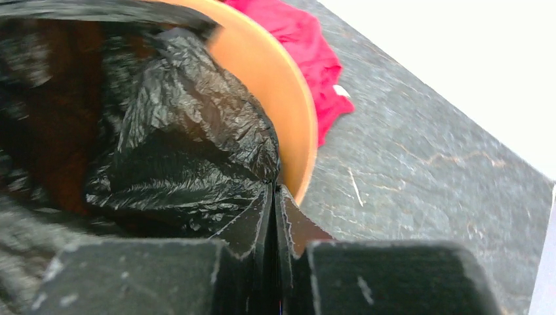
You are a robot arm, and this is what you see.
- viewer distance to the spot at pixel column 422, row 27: 56.4 centimetres
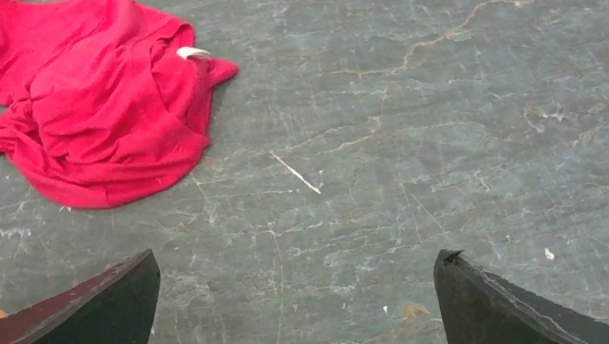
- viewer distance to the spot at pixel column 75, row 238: 44.9 centimetres
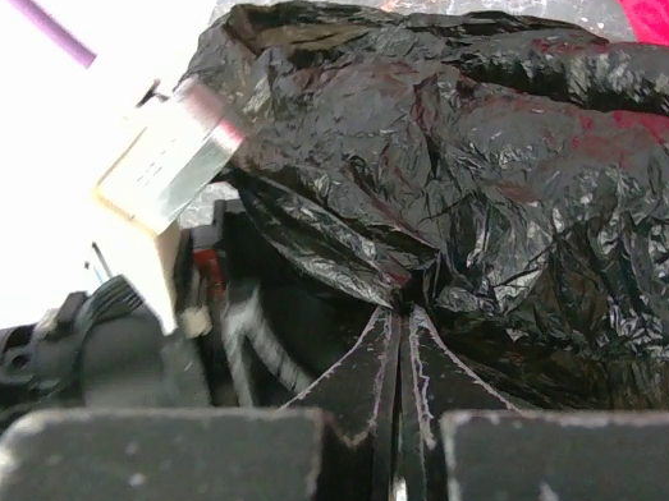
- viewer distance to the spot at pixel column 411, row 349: 10.5 centimetres
